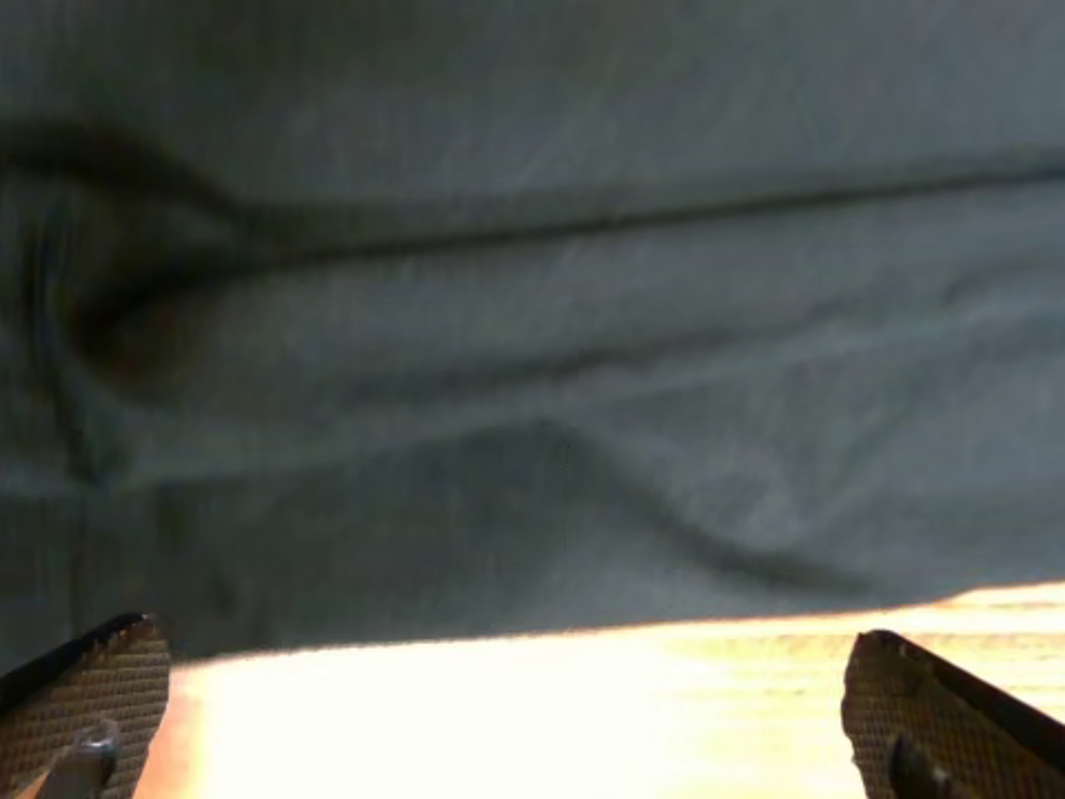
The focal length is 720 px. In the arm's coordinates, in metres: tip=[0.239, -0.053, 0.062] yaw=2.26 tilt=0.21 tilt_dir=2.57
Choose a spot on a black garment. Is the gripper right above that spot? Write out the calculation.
Black garment: pixel (455, 318)
Where the gripper would land: (441, 429)
Gap right in the image ≈ 0.004 m
Gap up in the image ≈ 0.025 m
Image right, in the arm's axes = (cos(yaw), sin(yaw)) = (cos(2.26), sin(2.26)) = (-0.636, 0.772)
Image up, in the arm's axes = (-sin(yaw), cos(yaw)) = (-0.772, -0.636)
Move = gap right × image right + gap up × image up = 0.004 × (-0.636, 0.772) + 0.025 × (-0.772, -0.636) = (-0.022, -0.013) m
Target = tip + move = (0.239, -0.053) + (-0.022, -0.013) = (0.217, -0.066) m
Length of the move = √((-0.022)² + (-0.013)²) = 0.026 m
Lined up (within 0.02 m)? 0.026 ≥ 0.02, so no
